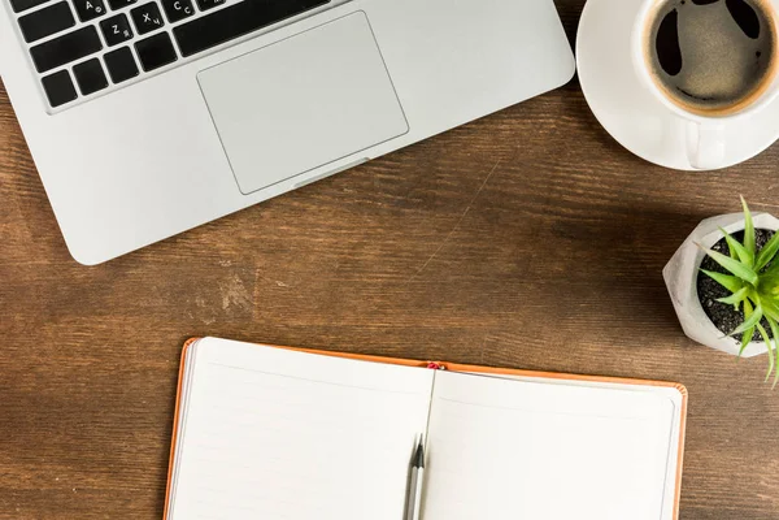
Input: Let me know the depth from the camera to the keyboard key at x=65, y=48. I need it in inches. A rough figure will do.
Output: 24 in
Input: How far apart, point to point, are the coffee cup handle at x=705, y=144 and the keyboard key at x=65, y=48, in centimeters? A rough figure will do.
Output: 37 cm
